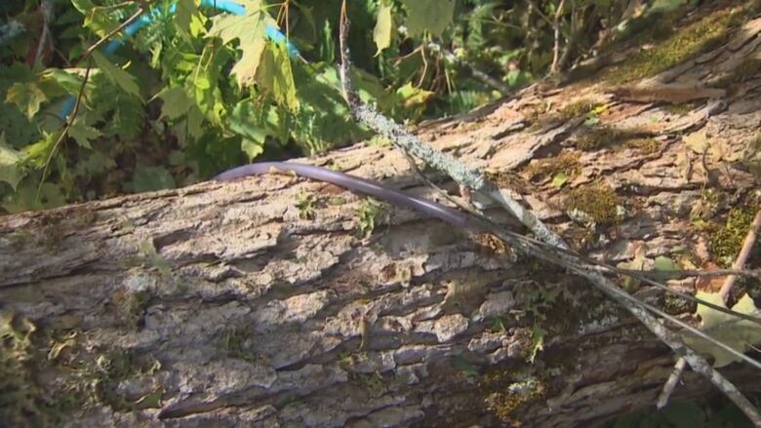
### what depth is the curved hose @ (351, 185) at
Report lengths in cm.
~107.5 centimetres.

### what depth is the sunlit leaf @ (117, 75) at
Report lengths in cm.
~123.3 centimetres.

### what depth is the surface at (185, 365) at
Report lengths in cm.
~97.2 centimetres.

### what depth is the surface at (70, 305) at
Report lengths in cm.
~96.8 centimetres.

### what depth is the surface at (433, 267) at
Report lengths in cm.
~104.2 centimetres.

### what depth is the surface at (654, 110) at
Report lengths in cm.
~114.3 centimetres.

